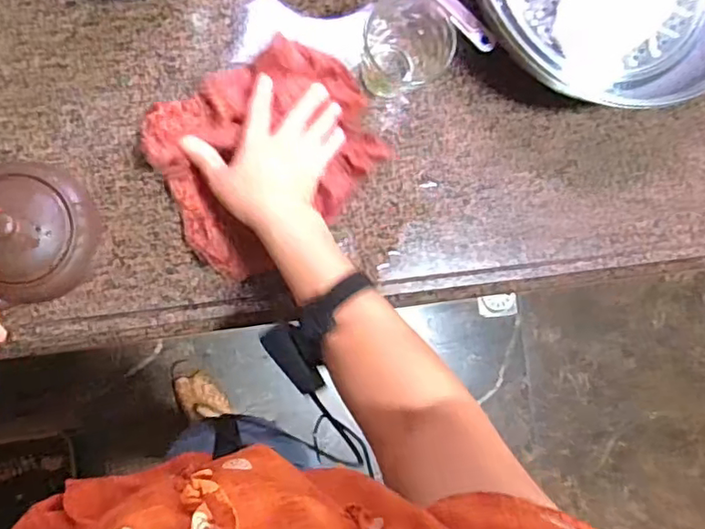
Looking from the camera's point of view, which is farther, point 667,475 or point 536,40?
point 667,475

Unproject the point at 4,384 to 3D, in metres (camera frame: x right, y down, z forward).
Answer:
(-0.746, 0.257, 1.233)

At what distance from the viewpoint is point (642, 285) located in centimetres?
164.0

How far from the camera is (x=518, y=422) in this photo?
5.093 feet

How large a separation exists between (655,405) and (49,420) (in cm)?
153.6

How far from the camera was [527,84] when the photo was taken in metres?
0.68

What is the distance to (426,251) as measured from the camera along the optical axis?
0.64 metres

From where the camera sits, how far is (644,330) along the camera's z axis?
5.453 ft

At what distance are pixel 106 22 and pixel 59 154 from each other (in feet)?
0.46

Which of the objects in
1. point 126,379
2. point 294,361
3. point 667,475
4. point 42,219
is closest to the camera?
point 42,219

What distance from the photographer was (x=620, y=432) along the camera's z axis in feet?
5.33

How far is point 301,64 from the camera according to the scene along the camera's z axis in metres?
0.61

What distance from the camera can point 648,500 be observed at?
1.67 metres

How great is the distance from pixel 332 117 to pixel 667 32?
0.38 metres

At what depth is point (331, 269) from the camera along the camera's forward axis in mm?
503

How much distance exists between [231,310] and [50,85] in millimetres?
281

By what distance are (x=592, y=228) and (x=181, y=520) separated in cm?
57.6

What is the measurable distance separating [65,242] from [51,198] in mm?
32

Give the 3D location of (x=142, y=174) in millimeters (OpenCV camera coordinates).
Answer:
(-209, -89, 589)

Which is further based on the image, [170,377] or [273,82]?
[170,377]

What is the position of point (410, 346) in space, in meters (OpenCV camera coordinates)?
(0.043, 0.063, 0.459)

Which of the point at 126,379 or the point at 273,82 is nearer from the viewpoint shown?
the point at 273,82

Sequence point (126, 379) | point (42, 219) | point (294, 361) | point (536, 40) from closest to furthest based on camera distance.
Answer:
point (42, 219) < point (294, 361) < point (536, 40) < point (126, 379)
